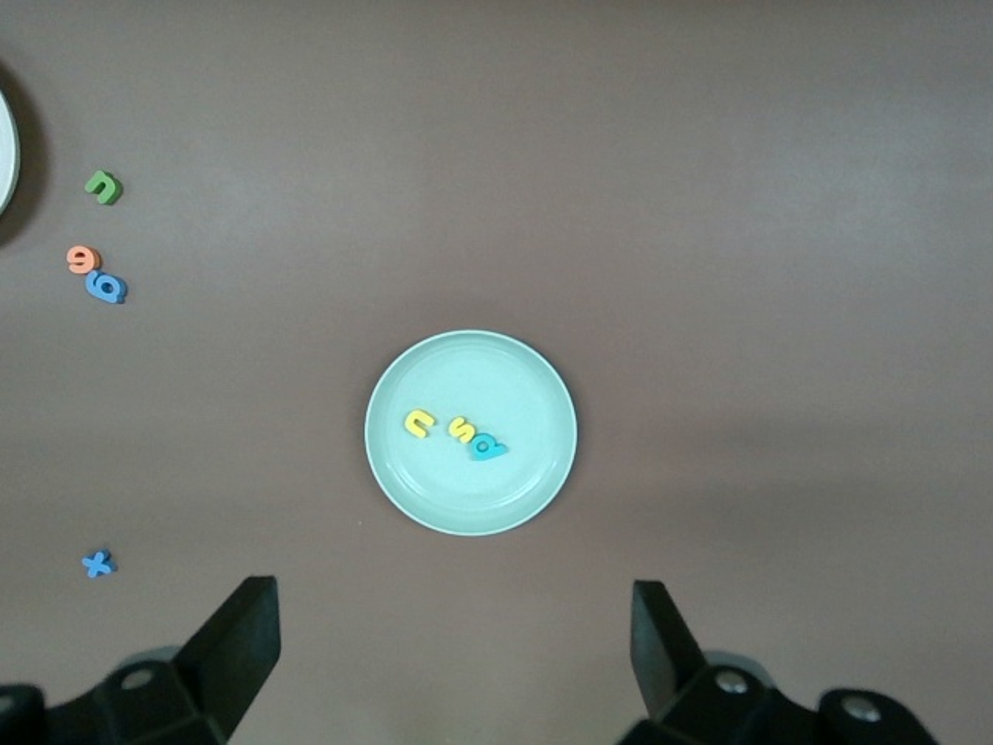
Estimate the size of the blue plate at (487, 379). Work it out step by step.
True size ~ 19.9 cm
Opposite edges: (365, 433), (576, 433)
Apparent size = 576 - 365 = 211 px
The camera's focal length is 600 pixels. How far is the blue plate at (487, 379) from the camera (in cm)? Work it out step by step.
Depth = focal length * true size / apparent size = 600 * 19.9 / 211 = 56.6 cm
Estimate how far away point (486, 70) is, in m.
0.539
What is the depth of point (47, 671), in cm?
63.0
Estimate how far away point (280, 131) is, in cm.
54.8
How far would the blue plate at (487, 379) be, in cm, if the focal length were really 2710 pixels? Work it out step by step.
Depth = focal length * true size / apparent size = 2710 * 19.9 / 211 = 255.6 cm
